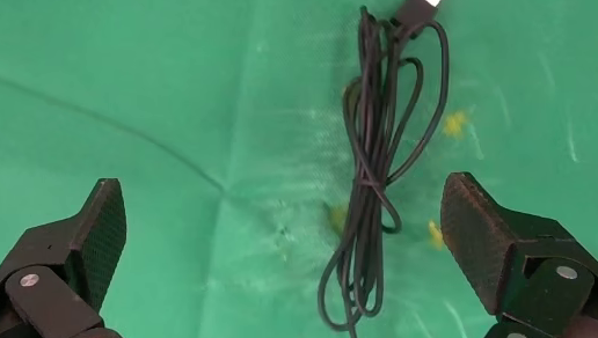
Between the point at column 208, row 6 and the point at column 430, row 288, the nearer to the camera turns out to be the point at column 208, row 6.
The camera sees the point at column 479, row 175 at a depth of 26.8 centimeters.
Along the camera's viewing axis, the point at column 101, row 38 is 21.3 centimeters out.
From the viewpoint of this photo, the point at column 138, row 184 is 22.2 centimeters away.
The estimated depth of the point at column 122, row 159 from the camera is 21.9 centimeters.
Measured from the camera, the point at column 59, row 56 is 20.9 centimeters away.
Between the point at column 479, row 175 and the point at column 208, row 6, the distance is 15.9 centimeters.
